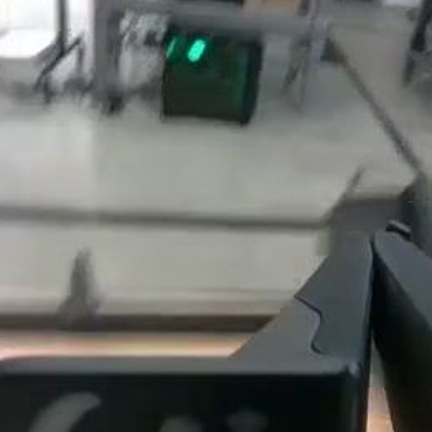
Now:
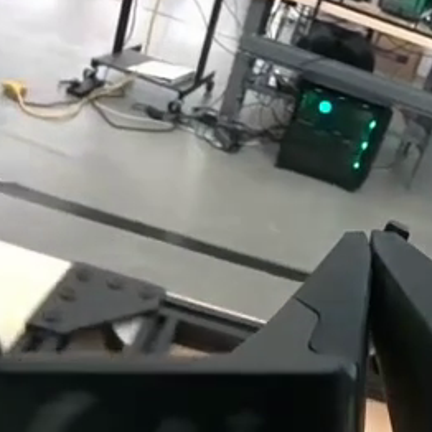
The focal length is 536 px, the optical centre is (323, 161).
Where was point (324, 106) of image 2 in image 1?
[194, 51]
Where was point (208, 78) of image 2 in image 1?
[76, 43]
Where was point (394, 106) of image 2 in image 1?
[265, 36]
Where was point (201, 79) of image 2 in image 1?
[67, 48]
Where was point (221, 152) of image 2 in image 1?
[104, 117]
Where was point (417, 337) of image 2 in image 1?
on the gripper
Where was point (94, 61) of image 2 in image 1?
out of view
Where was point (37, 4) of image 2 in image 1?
out of view
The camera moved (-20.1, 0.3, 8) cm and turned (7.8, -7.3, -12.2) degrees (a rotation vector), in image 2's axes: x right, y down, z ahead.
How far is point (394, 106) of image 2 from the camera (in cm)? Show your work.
In image 1: (265, 36)
Lens distortion: small
Without the rotation = (265, 36) rotated by (-7.8, 7.3, 12.2) degrees = (353, 109)
Parallax in x = 353 - 394 = -41 px
Pixels from centre = 353 - 323 = 30 px
Depth = (focal length · move right - pixels from centre · move ahead) / parallax = (536 · (-20.1) - 30 · 8) / (-41) = (-10773.6 - 240) / (-41) = -11013.6 / (-41) = 268.6 cm
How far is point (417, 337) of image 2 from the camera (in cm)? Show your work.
In image 1: it moves with the camera, so can't triangulate
Estimated depth ≈ 7.0 cm
